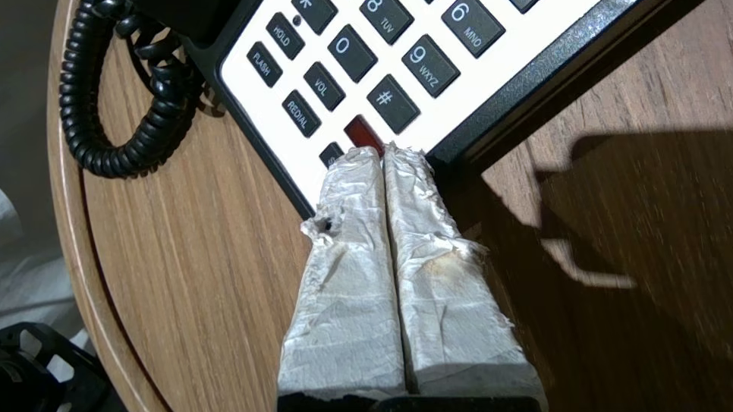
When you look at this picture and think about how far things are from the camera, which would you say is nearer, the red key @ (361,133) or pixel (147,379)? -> The red key @ (361,133) is nearer.
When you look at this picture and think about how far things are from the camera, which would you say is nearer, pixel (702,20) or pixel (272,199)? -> Pixel (702,20) is nearer.
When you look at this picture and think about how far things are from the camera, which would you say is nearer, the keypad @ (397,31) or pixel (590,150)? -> The keypad @ (397,31) is nearer.
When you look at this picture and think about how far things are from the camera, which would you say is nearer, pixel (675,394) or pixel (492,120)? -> Pixel (492,120) is nearer.
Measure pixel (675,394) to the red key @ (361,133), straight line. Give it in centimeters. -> Looks like 12 centimeters.
